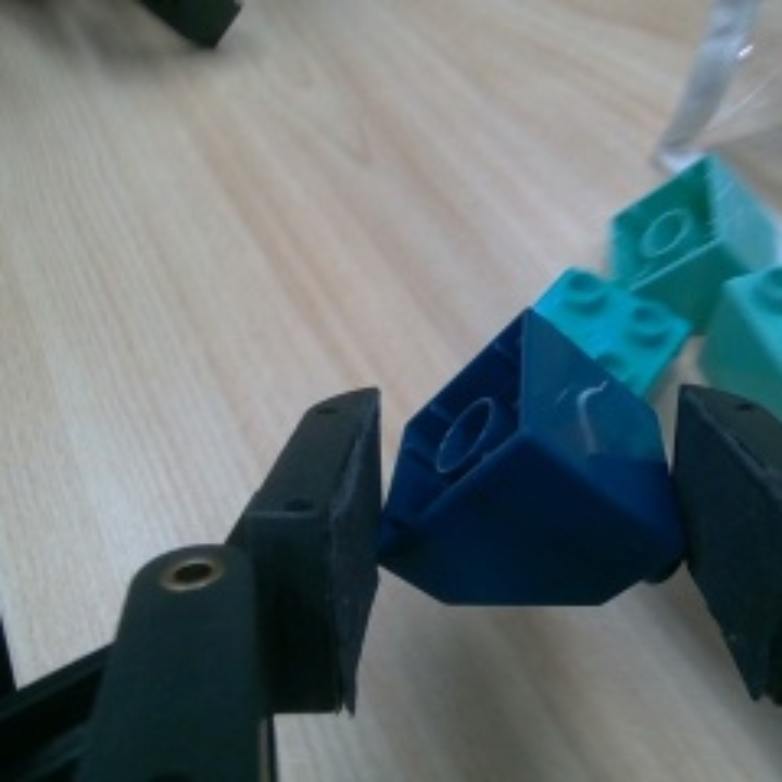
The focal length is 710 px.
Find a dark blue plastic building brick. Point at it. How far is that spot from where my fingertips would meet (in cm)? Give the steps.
Where the fingertips would meet: at (527, 432), depth ≈ 11.2 cm
Dark blue plastic building brick: at (522, 474), depth ≈ 8.5 cm
Forward = object depth - fingertip depth = 8.5 - 11.2 = -2.7 cm
Right of the fingertips ≈ -0.3 cm
Down from the fingertips ≈ 0.3 cm
Straight-line distance = sqrt(forward^2 + right^2 + down^2) = sqrt((-2.7)^2 + (-0.3)^2 + 0.3^2) = 2.7 cm
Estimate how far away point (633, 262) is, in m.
0.184
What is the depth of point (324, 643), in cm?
7.2
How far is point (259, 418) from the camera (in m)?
0.165
